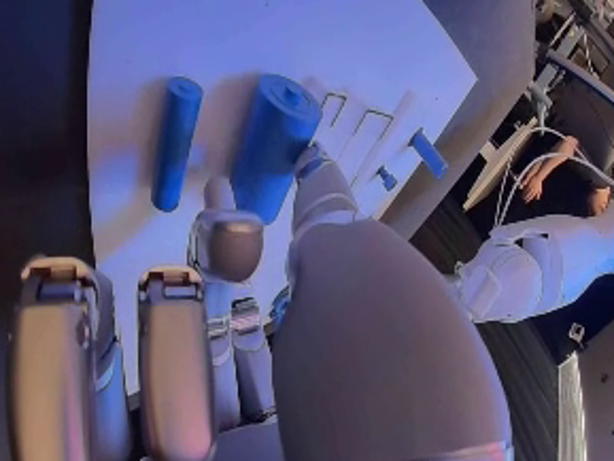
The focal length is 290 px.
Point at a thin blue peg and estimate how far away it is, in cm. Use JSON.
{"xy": [177, 137], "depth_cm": 10.5}
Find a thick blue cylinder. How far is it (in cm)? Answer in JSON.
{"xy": [273, 147], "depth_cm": 13.0}
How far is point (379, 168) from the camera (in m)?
0.271
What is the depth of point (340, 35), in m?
0.135
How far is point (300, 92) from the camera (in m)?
0.127
